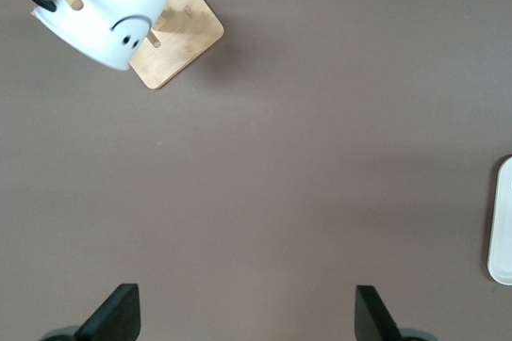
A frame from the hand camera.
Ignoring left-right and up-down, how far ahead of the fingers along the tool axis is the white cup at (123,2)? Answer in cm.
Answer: 17.8
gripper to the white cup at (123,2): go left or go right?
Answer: left
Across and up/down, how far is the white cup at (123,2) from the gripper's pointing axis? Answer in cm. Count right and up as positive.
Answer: [-12.1, 19.5]
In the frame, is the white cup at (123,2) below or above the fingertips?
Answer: above
